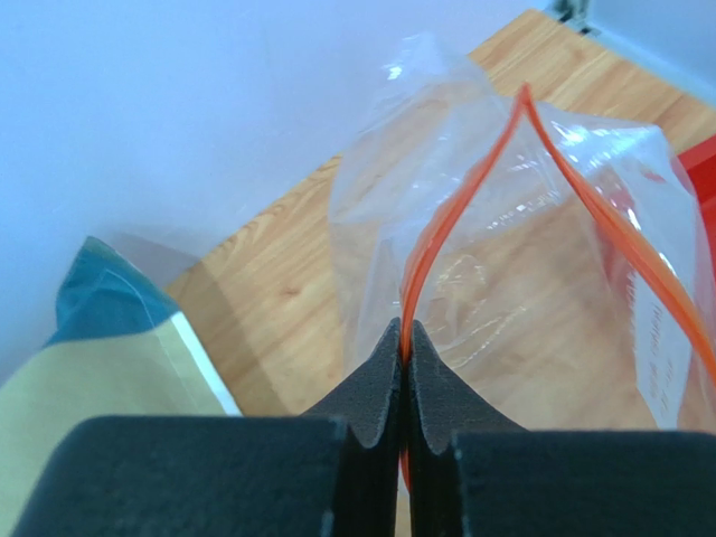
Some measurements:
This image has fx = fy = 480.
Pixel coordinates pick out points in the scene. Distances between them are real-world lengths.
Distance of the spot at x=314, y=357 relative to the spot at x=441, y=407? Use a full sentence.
The straight-line distance between the spot at x=441, y=407 and the spot at x=314, y=357 is 316 millimetres.

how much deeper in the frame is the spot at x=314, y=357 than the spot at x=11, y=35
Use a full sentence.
The extra depth of the spot at x=314, y=357 over the spot at x=11, y=35 is 114 millimetres.

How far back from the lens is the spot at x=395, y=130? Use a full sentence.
The depth of the spot at x=395, y=130 is 447 millimetres.

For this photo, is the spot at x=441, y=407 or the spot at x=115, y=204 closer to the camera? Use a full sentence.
Comparing the spot at x=441, y=407 and the spot at x=115, y=204, the smaller distance from the camera belongs to the spot at x=441, y=407.

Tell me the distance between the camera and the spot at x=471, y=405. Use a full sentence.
The spot at x=471, y=405 lies at roughly 84 millimetres from the camera.

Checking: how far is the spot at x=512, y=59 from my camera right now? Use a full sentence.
The picture puts the spot at x=512, y=59 at a depth of 483 millimetres.

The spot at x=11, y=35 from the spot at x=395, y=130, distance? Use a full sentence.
The vector from the spot at x=11, y=35 to the spot at x=395, y=130 has a length of 277 millimetres.

